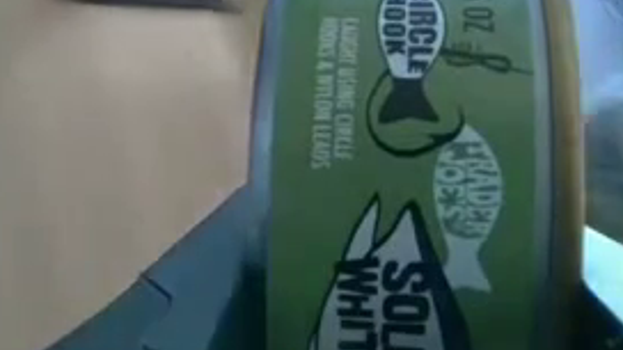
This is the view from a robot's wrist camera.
the surface at 429,154 distance to camera - 7.8 centimetres
the surface at 209,291 distance to camera - 7.3 centimetres
the surface at 131,145 distance to camera - 39.6 centimetres
the surface at 562,62 distance to camera - 7.9 centimetres
the surface at 342,131 distance to camera - 7.9 centimetres
the surface at 124,94 distance to camera - 40.5 centimetres
the surface at 406,335 distance to camera - 7.8 centimetres
the surface at 429,154 distance from the surface at 562,62 - 1.8 centimetres
